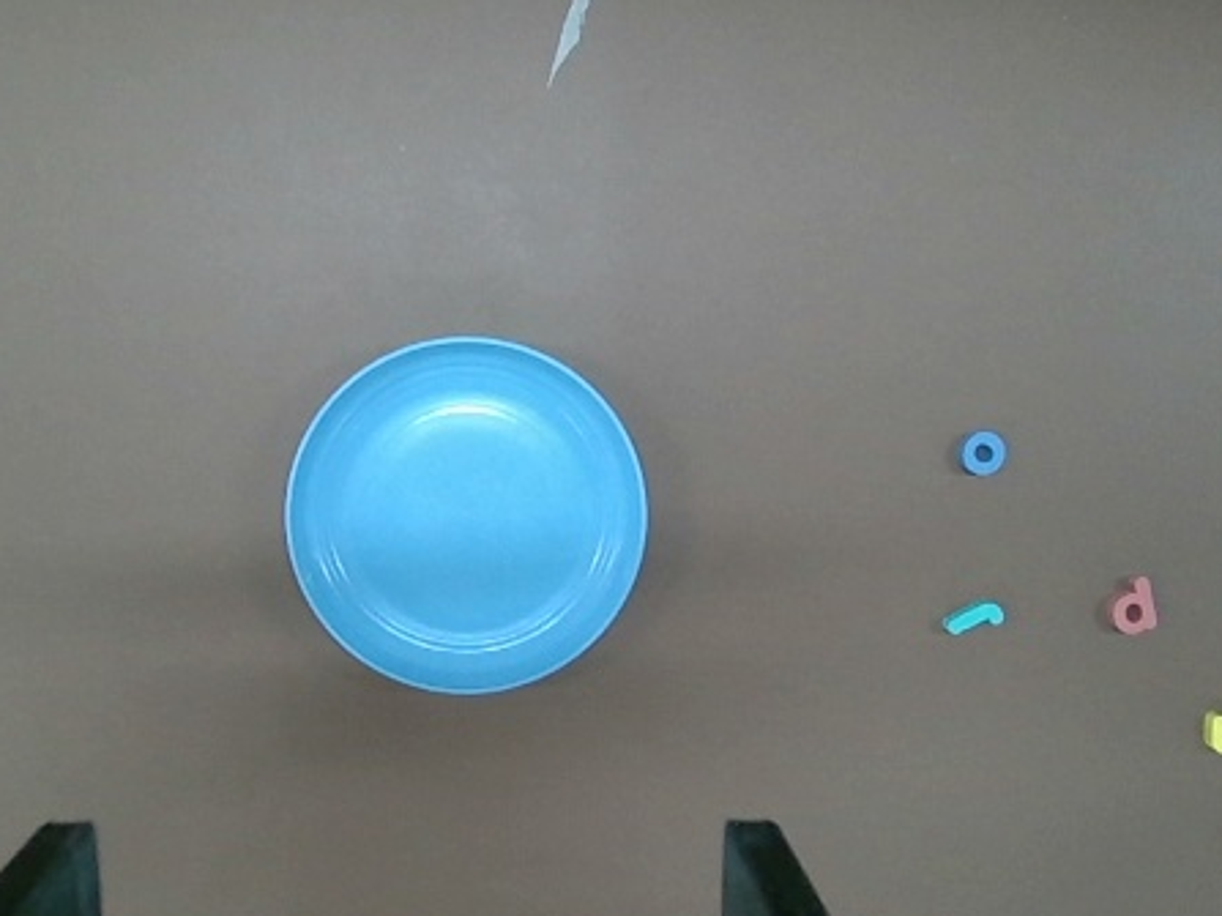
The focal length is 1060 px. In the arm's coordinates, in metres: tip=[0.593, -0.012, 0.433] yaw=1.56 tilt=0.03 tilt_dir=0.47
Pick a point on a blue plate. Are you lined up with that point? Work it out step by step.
Blue plate: pixel (463, 501)
Spot straight below the gripper: (451, 463)
Gap right in the picture: about 0.006 m
Gap up in the picture: about -0.021 m
Picture right, in the arm's axes = (cos(yaw), sin(yaw)) = (cos(1.56), sin(1.56)) = (0.011, 1.000)
Picture up, in the arm's axes = (-sin(yaw), cos(yaw)) = (-1.000, 0.011)
Move = gap right * picture right + gap up * picture up = 0.006 * (0.011, 1.000) + (-0.021) * (-1.000, 0.011) = (0.021, 0.006) m
Target = tip + move = (0.593, -0.012) + (0.021, 0.006) = (0.614, -0.006) m
Length of the move = sqrt(0.021^2 + 0.006^2) = 0.022 m
Lined up (within 0.02 m)? 0.022 >= 0.02, so no
